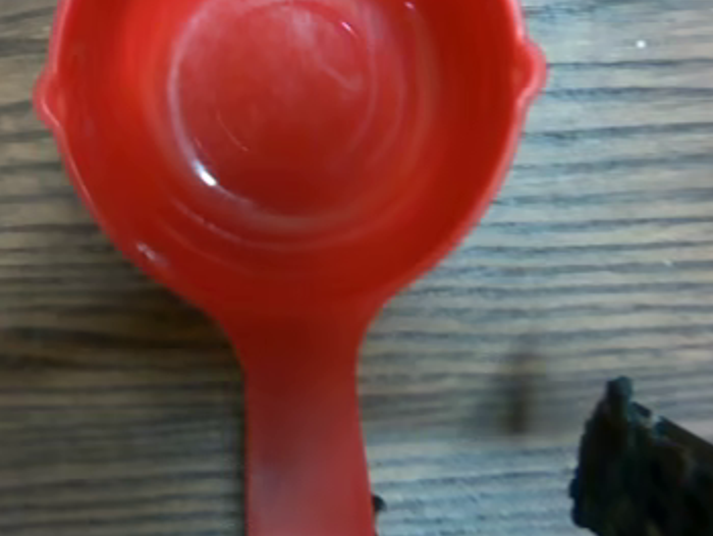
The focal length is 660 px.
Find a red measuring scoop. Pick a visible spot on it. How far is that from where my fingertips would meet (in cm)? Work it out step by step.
Where the fingertips would meet: pixel (280, 429), depth ≈ 9.5 cm
Red measuring scoop: pixel (288, 88), depth ≈ 11.5 cm
Forward = object depth − fingertip depth = 11.5 − 9.5 = 2.0 cm
Right of the fingertips ≈ 0.1 cm
Down from the fingertips ≈ -5.2 cm
Straight-line distance = √(forward² + right² + down²) = √(2.0² + 0.1² + (-5.2)²) = 5.6 cm
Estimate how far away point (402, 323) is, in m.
0.12
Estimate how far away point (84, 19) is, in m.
0.09
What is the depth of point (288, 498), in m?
0.10
